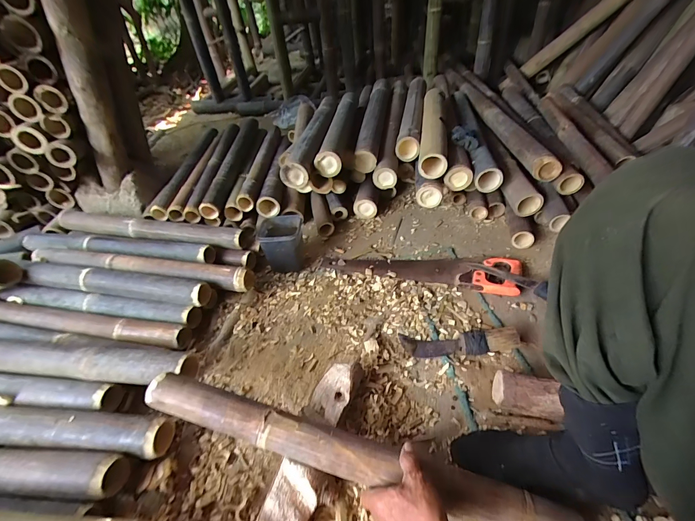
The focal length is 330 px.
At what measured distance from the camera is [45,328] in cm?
77.5

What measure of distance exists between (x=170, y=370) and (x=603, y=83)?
5.654 feet

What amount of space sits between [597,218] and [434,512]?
355 millimetres

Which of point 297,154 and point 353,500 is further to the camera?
point 297,154

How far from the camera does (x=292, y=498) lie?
0.493 m

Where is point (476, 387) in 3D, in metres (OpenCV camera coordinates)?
(0.243, 0.241, 0.629)

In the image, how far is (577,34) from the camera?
140.0 centimetres

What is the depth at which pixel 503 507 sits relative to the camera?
44.5 cm

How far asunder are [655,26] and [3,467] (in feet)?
6.876

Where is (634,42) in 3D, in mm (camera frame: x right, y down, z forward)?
(1048, -795, 1215)

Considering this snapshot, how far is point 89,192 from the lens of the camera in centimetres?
108.2

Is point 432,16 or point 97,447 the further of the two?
point 432,16

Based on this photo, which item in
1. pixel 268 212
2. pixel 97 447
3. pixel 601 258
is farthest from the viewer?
pixel 268 212

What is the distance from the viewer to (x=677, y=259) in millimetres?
229

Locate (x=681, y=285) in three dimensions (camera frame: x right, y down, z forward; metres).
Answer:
(0.237, 0.018, 0.236)

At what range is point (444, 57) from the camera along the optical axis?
1843mm

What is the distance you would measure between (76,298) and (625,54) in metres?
1.955

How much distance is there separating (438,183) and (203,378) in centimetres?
74.3

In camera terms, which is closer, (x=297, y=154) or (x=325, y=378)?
(x=325, y=378)

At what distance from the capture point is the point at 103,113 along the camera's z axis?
97.9cm

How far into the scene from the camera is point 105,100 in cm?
96.6

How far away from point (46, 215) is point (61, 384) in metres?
0.789

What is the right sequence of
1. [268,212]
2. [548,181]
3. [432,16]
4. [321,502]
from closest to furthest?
1. [321,502]
2. [548,181]
3. [268,212]
4. [432,16]
